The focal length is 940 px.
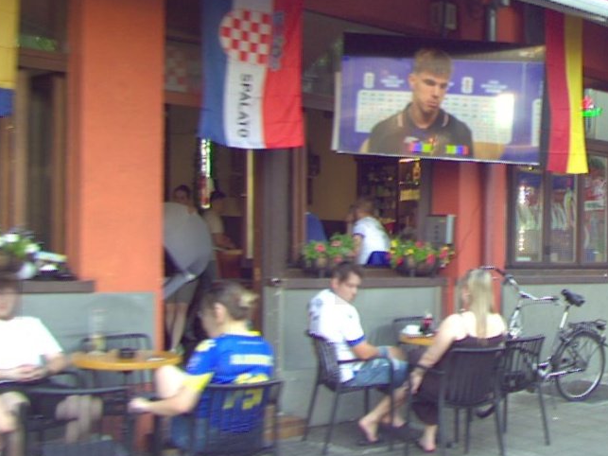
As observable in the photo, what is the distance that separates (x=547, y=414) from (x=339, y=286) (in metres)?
2.27

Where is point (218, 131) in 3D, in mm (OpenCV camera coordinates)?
(-558, -638, 6665)

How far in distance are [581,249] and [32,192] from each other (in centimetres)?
553

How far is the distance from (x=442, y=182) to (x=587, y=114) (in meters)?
3.36

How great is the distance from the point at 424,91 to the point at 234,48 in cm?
175

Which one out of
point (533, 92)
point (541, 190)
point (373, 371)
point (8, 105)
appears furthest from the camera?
point (541, 190)

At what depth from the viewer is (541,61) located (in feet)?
27.6

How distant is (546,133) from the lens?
8407mm

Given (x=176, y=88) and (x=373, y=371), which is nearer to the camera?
(x=373, y=371)

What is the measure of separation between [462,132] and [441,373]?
2365mm

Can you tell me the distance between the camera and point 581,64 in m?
8.79

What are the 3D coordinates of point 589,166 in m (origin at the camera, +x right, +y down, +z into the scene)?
(3.28, -0.70, 10.45)

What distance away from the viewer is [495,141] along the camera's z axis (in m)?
7.68

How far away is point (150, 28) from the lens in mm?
6701

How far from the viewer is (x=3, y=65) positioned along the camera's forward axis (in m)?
6.49

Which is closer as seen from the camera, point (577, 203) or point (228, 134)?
point (228, 134)

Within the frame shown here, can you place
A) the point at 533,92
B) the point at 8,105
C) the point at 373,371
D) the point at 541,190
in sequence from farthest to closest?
the point at 541,190 > the point at 533,92 > the point at 373,371 > the point at 8,105

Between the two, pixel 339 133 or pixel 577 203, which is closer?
pixel 339 133

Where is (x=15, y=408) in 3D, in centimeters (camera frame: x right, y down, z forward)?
(-126, 77, 441)

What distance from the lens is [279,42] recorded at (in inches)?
276

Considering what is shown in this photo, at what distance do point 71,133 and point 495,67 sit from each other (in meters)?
3.34

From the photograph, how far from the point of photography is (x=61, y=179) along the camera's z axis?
667cm

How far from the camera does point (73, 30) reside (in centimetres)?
659
